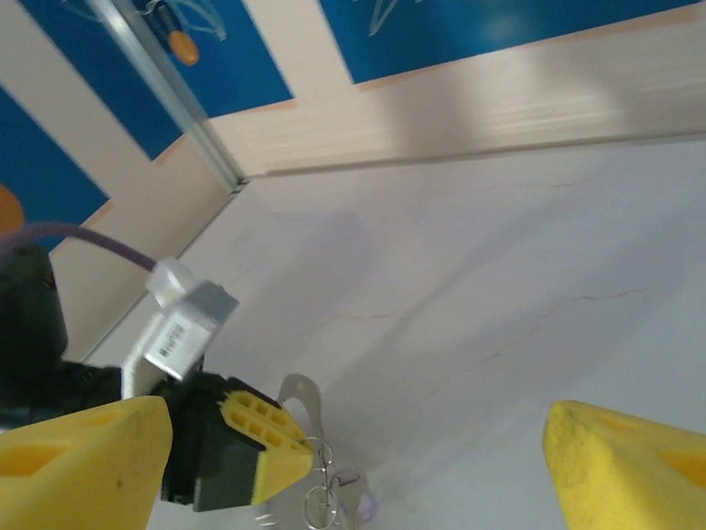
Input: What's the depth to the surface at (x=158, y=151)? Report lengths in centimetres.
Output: about 84.8 centimetres
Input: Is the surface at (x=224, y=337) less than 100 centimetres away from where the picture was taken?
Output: yes
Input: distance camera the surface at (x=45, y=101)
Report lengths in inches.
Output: about 27.2 inches
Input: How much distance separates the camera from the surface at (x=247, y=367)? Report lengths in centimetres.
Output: about 50.8 centimetres
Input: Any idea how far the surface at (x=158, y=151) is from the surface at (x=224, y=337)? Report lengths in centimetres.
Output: about 47.5 centimetres
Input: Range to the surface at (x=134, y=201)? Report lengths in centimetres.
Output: about 81.7 centimetres
